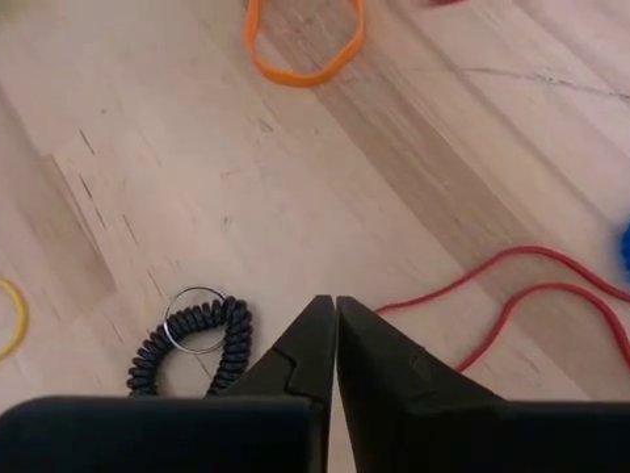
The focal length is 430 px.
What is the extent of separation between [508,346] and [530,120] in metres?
0.085

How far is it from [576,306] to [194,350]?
136 millimetres

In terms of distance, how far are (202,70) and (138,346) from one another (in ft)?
0.391

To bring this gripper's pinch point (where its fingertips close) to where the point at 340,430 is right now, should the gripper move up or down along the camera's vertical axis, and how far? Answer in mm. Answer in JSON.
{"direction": "down", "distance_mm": 48}

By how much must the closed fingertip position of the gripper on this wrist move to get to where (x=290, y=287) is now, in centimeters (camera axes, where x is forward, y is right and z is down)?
(5.0, -1.6, 0.0)

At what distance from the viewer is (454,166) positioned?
16.3 centimetres

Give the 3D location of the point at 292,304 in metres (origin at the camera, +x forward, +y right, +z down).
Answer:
(0.158, -0.009, 0.025)

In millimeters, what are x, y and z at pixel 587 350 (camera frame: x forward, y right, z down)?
(144, 91, 38)

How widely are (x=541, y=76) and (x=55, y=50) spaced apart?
8.47 inches

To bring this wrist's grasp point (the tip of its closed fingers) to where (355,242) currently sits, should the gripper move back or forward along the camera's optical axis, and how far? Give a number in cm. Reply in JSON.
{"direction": "forward", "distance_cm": 5.1}

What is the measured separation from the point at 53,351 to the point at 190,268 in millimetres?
64

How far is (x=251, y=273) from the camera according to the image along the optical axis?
16.2cm

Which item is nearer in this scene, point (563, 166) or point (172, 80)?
point (563, 166)

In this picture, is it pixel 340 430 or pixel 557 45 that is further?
pixel 557 45

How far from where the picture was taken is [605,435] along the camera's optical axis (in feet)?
0.113

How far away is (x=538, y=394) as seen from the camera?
142 millimetres

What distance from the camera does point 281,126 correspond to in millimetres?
175

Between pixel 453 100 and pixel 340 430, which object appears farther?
pixel 453 100

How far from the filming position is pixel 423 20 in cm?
17.9

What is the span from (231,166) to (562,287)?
0.428ft

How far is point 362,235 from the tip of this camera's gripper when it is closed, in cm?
5.6

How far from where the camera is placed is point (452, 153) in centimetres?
16.5

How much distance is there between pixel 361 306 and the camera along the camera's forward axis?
9.8 centimetres

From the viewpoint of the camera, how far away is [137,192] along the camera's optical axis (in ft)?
0.575

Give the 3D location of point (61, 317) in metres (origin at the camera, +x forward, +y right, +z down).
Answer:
(0.166, -0.102, 0.032)
